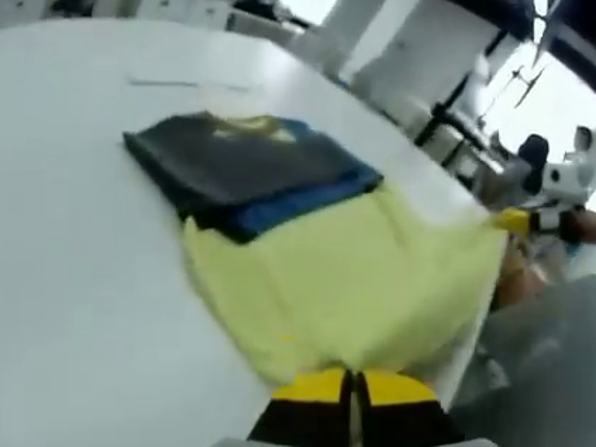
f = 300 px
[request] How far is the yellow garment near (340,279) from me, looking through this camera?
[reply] approx. 270 mm
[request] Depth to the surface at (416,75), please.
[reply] approx. 4017 mm
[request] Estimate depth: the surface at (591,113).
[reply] approx. 2485 mm
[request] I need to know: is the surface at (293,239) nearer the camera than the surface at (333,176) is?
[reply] yep
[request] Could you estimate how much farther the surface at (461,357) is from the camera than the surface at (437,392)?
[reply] approx. 44 mm
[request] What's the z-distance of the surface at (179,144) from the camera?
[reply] approx. 308 mm
